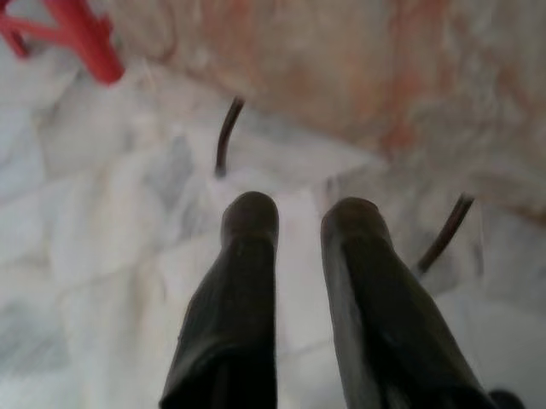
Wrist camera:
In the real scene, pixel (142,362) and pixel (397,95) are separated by twenty-four inches, point to point.
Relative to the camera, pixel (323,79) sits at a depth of seventeen inches.
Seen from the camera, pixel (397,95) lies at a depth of sixteen inches.
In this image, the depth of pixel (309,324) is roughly twenty-five inches.
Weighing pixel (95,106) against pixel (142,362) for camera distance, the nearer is pixel (142,362).
